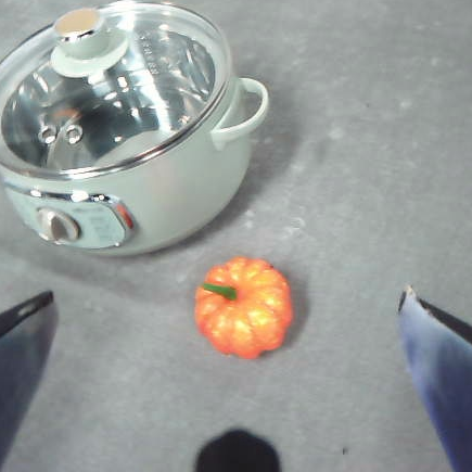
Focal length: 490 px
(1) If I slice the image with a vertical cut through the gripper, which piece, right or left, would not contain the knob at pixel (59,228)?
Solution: right
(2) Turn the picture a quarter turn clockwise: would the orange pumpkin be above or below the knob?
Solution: below
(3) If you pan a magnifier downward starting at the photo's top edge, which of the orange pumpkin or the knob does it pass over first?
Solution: the knob
